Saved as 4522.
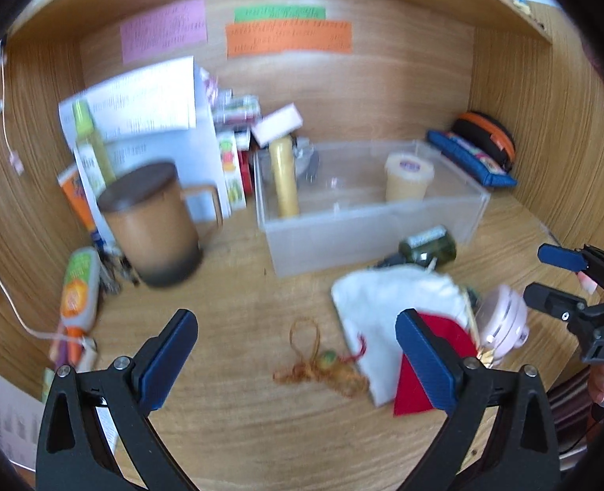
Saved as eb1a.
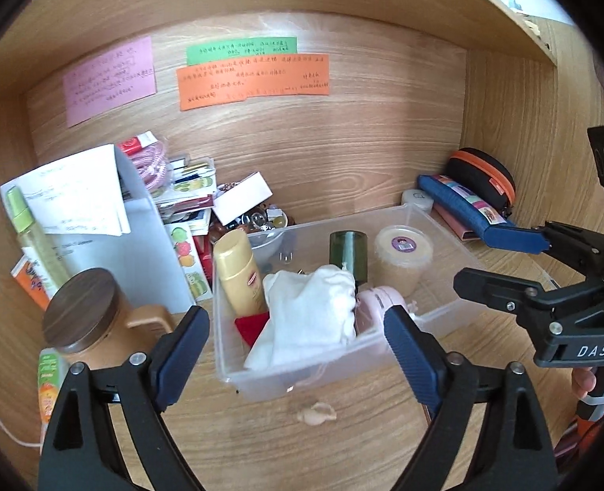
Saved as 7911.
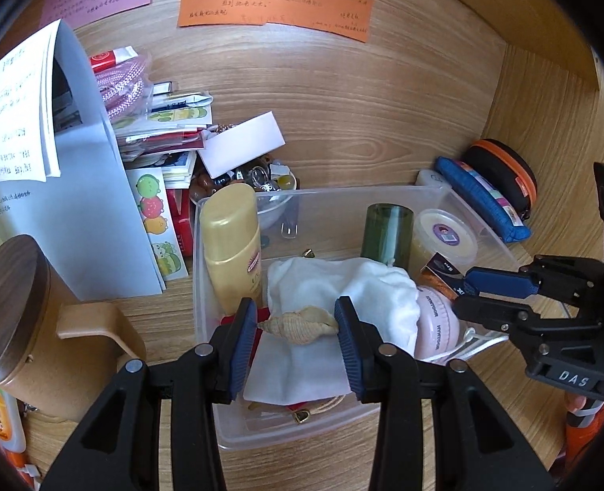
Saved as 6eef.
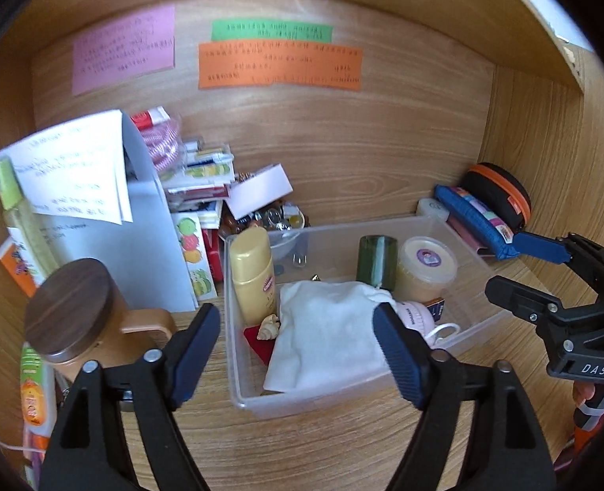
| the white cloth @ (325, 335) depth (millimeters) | 147 |
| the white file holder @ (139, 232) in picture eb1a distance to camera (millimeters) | 202 |
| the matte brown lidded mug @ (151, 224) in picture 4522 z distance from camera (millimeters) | 183 |
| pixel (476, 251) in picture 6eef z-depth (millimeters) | 334 |
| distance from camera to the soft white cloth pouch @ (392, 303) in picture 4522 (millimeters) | 175 |
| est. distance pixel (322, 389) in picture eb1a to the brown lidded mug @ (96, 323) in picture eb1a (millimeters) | 195 |
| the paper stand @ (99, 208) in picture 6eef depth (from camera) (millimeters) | 115 |
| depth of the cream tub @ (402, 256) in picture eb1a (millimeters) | 237 |
